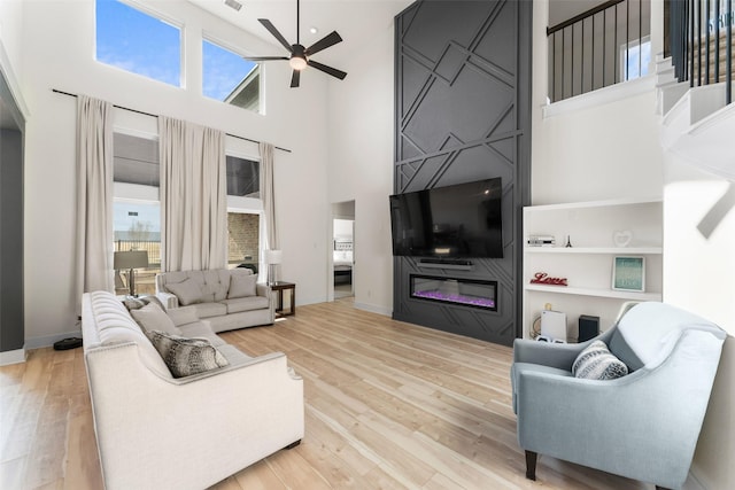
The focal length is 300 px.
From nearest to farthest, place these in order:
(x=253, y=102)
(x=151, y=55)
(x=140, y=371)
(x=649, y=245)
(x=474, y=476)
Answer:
(x=140, y=371) < (x=474, y=476) < (x=649, y=245) < (x=151, y=55) < (x=253, y=102)

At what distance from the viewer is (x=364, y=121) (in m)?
6.05

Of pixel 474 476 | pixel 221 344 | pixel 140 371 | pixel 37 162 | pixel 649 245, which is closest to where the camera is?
pixel 140 371

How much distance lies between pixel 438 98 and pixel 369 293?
3632mm

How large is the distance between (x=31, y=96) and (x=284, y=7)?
374 cm

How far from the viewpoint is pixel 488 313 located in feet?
13.2

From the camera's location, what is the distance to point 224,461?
1589mm

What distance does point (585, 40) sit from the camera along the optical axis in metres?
4.95

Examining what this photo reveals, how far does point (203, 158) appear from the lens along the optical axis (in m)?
5.08

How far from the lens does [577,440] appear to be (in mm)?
1513

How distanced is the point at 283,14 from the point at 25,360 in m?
6.03

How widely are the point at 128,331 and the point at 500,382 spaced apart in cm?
290

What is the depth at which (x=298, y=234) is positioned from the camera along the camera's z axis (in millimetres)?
6453

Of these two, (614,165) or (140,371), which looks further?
(614,165)

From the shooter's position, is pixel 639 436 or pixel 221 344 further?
pixel 221 344

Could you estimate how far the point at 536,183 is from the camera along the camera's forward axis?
386 centimetres

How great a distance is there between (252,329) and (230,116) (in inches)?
152

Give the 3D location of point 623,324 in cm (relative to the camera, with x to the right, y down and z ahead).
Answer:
(167, 52, 194)

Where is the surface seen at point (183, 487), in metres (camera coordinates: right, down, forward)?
(-0.90, 1.19, 1.46)

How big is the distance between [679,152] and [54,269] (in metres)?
6.20

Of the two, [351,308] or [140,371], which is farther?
[351,308]

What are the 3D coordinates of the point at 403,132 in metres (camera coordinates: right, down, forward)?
(0.63, -1.95, 5.16)

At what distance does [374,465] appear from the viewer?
1754 mm
